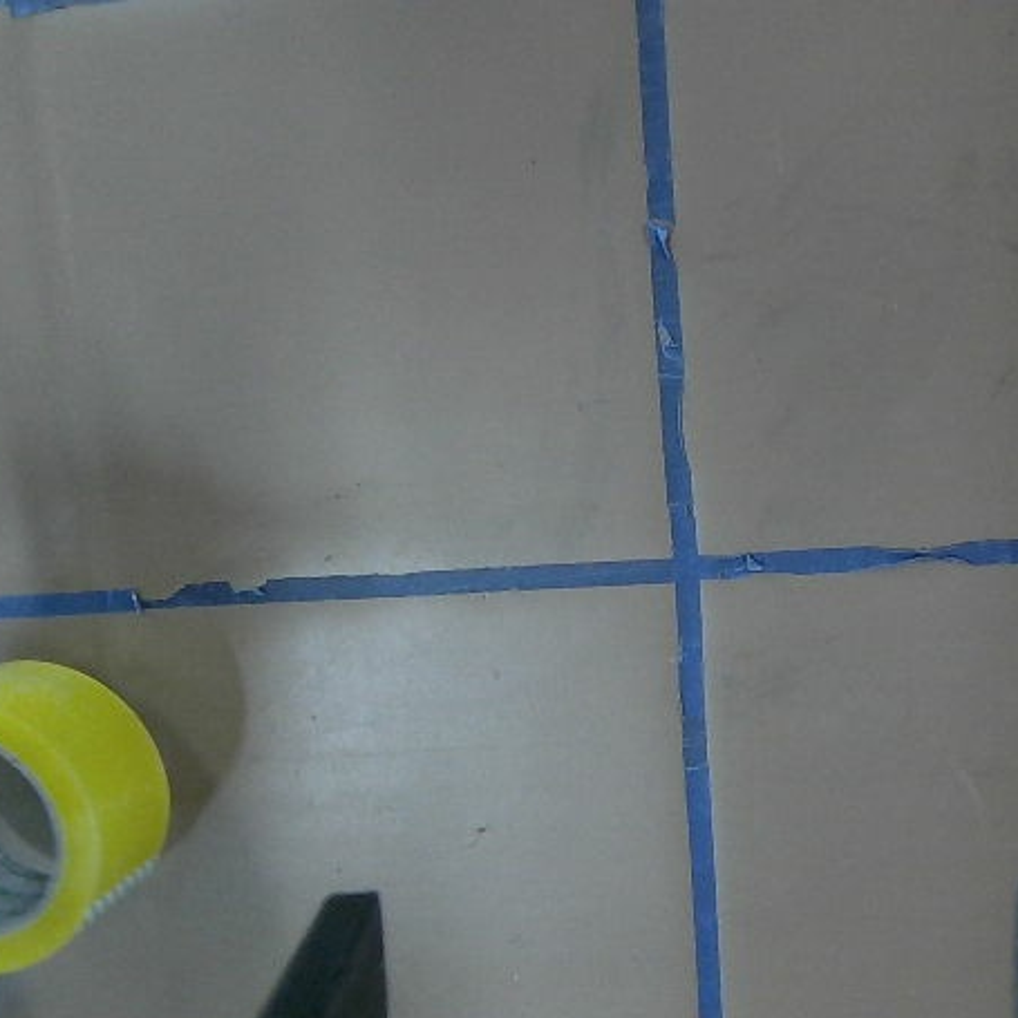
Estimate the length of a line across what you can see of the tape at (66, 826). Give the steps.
Actual size ~ 11.7 cm
Opposite edges: (28, 662), (37, 962)
Size in the image = sqrt((37 - 28)**2 + (962 - 662)**2) = 300 px
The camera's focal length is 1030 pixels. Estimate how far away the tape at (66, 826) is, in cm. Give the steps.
Depth = focal length * actual size / size in the image = 1030 * 11.7 / 300 = 40.2 cm
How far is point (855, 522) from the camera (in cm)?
40.0
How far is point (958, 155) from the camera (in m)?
0.373
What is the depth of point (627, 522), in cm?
40.8
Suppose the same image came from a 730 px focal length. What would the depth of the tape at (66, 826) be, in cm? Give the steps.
Depth = focal length * actual size / size in the image = 730 * 11.7 / 300 = 28.5 cm
